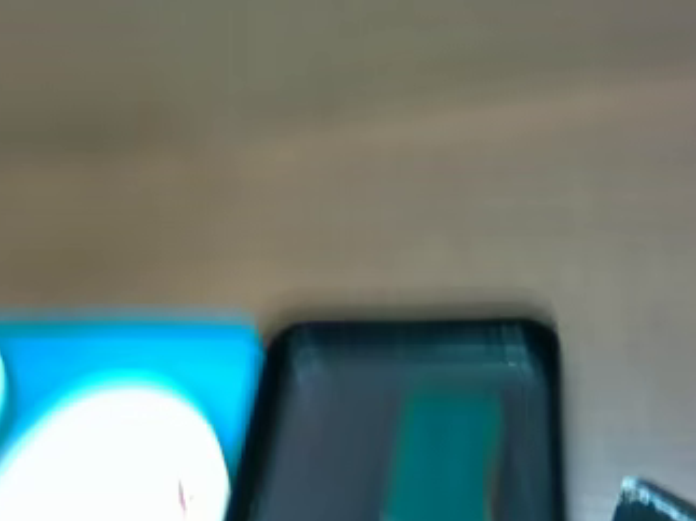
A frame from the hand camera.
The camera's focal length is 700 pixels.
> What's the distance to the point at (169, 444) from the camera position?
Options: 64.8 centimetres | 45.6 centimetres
45.6 centimetres
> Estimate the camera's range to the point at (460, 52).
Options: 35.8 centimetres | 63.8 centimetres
63.8 centimetres
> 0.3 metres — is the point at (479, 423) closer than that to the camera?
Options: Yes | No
No
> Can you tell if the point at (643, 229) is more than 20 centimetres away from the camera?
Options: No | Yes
Yes
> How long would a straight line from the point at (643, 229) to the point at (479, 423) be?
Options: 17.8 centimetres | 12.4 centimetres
17.8 centimetres
